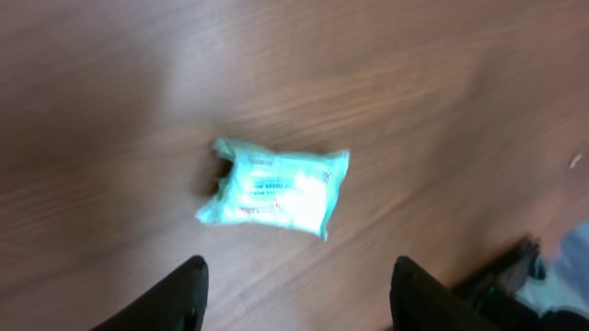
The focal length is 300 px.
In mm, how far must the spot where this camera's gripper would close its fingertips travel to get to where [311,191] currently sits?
190

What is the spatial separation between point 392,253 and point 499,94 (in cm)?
26.2

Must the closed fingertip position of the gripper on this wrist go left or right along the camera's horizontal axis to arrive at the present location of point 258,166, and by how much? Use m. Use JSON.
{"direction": "left", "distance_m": 0.031}

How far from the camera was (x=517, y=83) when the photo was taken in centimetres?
41.5

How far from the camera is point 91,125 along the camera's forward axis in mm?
229

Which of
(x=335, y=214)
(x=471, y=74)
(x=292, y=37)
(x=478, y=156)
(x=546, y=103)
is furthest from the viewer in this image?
(x=546, y=103)

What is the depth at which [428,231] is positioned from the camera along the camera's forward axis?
1.380 feet

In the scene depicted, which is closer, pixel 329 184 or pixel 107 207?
pixel 107 207

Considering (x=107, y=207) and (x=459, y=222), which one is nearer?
(x=107, y=207)

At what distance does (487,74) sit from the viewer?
0.39m

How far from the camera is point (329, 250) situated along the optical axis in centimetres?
35.6

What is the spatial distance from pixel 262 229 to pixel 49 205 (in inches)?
7.16

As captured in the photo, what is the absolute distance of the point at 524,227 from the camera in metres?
0.52

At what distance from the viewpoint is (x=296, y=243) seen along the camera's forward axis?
33.5cm

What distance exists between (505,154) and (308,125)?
13.23 inches

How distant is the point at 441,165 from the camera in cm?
39.6

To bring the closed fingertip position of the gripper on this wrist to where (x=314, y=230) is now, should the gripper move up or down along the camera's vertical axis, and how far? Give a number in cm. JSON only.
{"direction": "down", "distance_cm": 3.0}

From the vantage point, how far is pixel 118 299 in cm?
27.2

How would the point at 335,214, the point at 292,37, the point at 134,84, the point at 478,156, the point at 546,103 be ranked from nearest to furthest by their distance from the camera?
1. the point at 134,84
2. the point at 292,37
3. the point at 335,214
4. the point at 478,156
5. the point at 546,103

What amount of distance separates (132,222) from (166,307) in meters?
0.22

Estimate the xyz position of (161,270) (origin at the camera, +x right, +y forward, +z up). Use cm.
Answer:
(-12.7, 28.1, -9.9)

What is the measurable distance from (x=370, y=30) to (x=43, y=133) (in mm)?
299

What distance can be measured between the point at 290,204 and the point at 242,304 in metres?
0.14

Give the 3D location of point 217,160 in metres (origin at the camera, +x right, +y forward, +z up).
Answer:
(-0.072, 0.276, 0.006)

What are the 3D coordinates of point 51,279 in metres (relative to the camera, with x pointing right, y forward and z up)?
(-0.203, 0.245, -0.093)

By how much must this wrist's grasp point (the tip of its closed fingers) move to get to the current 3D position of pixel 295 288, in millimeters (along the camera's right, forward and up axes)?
(2, 256, -110)

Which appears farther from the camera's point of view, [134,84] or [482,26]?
[482,26]
